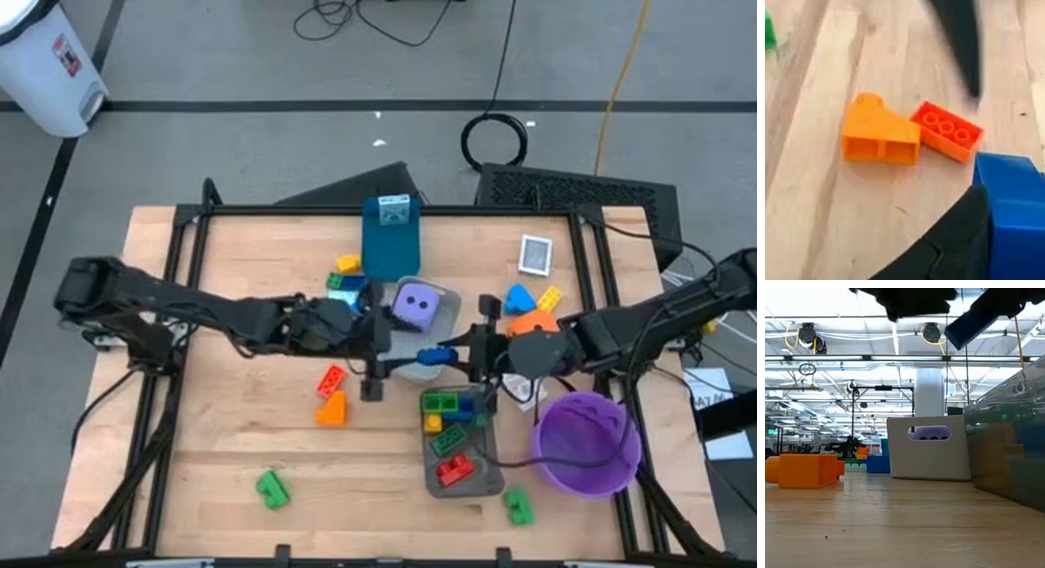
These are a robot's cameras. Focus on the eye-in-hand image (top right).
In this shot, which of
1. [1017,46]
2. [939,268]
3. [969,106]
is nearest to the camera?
[939,268]

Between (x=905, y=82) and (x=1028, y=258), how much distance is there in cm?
36.7

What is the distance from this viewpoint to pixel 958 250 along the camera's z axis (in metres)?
0.069

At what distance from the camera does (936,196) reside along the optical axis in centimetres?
36.0

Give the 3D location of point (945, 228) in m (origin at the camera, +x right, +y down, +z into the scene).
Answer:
(0.008, 0.016, 0.078)

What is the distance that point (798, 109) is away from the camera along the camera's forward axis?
408 millimetres

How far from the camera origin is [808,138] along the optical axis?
389 millimetres

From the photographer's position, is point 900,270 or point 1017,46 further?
point 1017,46

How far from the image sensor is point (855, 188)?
36.0cm

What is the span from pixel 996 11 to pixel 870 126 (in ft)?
0.912

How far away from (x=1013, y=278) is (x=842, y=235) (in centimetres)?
26.2

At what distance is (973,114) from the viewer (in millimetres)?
419

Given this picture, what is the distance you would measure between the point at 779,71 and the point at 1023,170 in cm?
36.1

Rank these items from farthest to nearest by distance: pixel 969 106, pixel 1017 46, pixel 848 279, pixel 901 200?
pixel 1017 46 > pixel 969 106 > pixel 901 200 > pixel 848 279

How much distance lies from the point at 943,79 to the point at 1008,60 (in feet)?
0.293

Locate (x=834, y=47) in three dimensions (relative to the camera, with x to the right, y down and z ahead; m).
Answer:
(-0.072, -0.098, 0.465)

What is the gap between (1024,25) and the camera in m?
0.523

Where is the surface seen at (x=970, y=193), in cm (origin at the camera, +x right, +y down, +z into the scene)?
(1.5, 1.3, 9.7)

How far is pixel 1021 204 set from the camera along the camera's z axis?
9.4 centimetres

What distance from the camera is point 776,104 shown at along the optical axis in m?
0.409

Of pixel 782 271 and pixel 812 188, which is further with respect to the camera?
pixel 812 188

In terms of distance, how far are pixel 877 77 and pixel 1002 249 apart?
1.217 feet

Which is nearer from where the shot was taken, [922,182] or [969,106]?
[922,182]
